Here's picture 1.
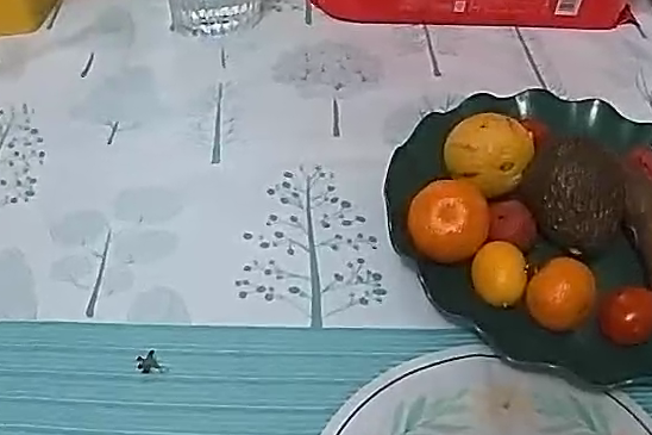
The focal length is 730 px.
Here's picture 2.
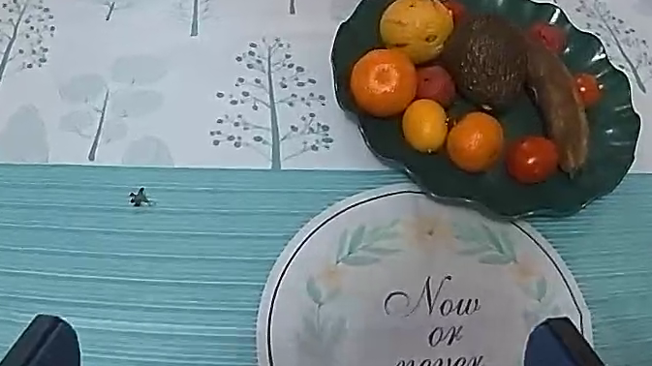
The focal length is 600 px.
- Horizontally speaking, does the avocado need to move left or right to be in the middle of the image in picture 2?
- Left
